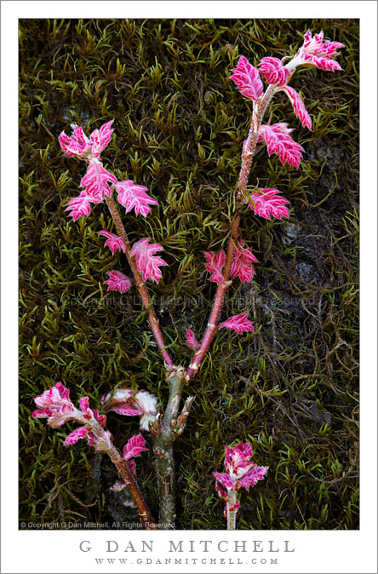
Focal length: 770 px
What is the true 3D distance from the surface at (199, 310) to the reddish brown stem at pixel (234, 234)?
Answer:
about 42 mm
What is the true 3D distance from the pink leaf cluster at pixel (101, 175) to the small pink sprout at pixel (237, 477)?
Answer:
about 156 mm
What is the true 3D distance from the surface at (59, 122) to the pink serrated leaf at pixel (281, 143)?
Answer:
about 115 mm
What is the true 3D distance from the surface at (289, 33) to the surface at (235, 369)?
Answer:
about 169 mm
Tell me the distance from the viewpoint to the reddish brown stem at pixel (234, 234).
Answer:
about 376 mm
Need depth of the small pink sprout at pixel (237, 477) from the camera.
Answer:
about 365 mm
From the viewpoint of this shot, is the pink serrated leaf at pixel (281, 143) under 600 mm away? True or false?
Answer:
true
How far from the camera would you say the pink leaf cluster at pixel (101, 175) is?
Answer:
about 352 mm
